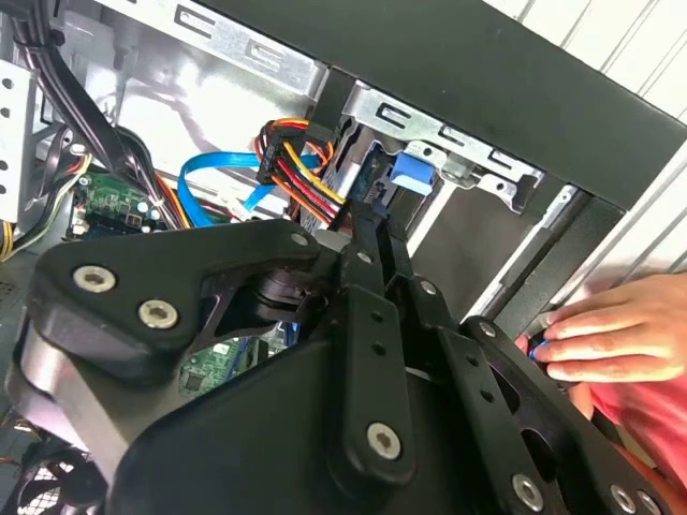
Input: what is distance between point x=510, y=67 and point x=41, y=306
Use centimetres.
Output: Around 14.5 centimetres
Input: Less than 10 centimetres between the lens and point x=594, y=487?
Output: Yes
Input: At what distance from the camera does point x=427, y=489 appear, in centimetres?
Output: Around 6.7 centimetres
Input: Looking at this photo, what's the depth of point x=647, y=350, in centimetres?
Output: Around 36.2 centimetres
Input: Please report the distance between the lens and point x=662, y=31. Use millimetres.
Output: Around 301 millimetres
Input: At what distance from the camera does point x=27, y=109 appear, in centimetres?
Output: Around 14.4 centimetres
